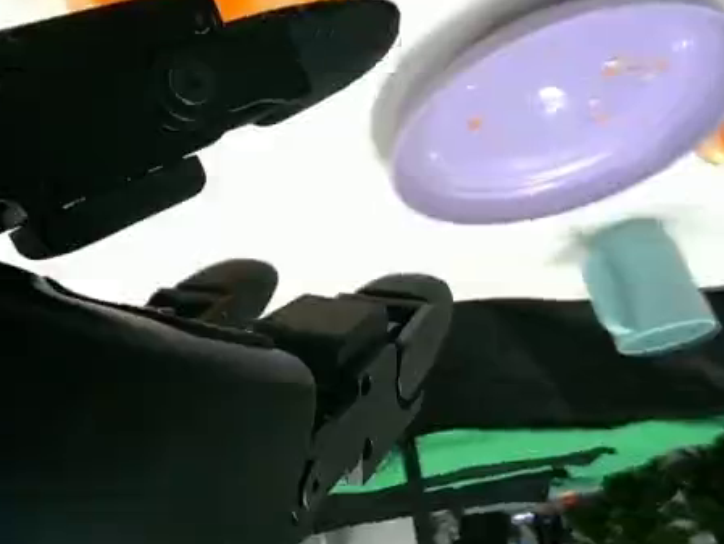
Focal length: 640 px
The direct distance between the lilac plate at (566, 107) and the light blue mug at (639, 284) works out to 8.8 inches.
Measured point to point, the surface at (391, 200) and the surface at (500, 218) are 3.0 inches apart.
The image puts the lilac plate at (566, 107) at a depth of 14.5 inches.
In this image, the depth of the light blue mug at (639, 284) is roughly 21.0 inches.
